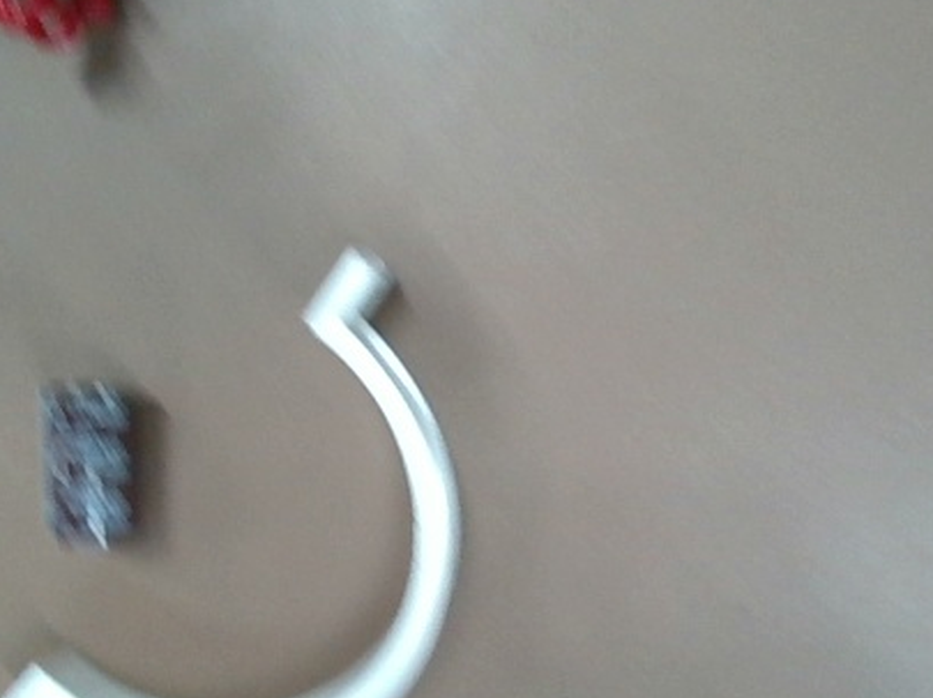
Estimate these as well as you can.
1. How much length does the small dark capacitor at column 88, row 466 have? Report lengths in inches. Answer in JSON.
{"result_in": 2.0}
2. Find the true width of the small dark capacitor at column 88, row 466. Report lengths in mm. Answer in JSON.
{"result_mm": 27}
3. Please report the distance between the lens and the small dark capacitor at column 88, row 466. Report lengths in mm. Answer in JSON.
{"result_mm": 273}
